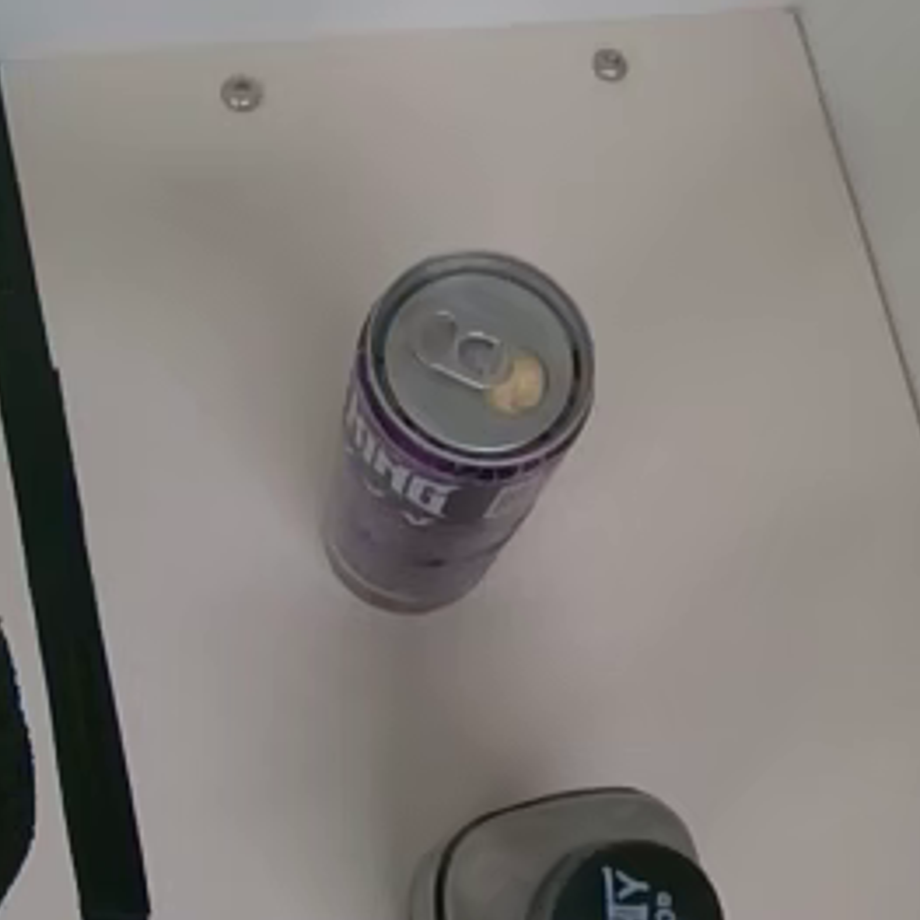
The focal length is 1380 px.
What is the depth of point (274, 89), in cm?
49.3
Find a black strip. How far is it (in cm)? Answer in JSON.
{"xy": [85, 722], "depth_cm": 42.4}
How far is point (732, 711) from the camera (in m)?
0.477
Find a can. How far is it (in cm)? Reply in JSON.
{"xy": [473, 362], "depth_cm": 32.3}
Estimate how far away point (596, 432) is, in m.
0.491
